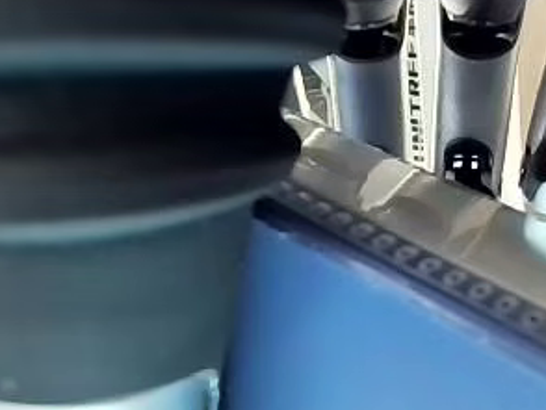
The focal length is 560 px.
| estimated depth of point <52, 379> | 3 inches |
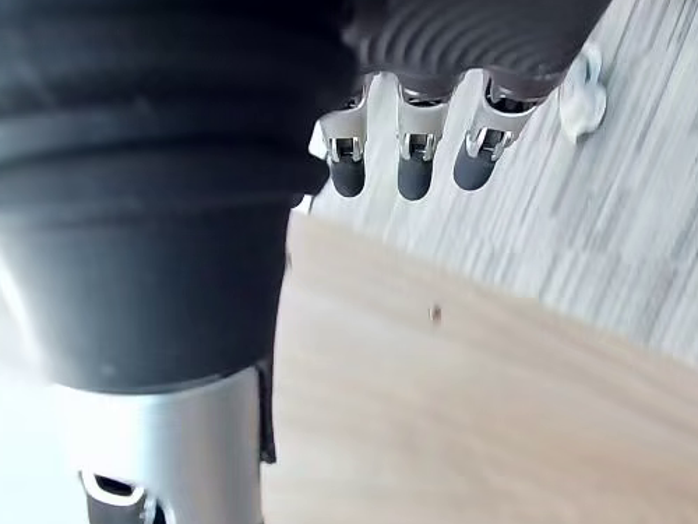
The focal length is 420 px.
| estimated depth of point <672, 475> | 12 inches |
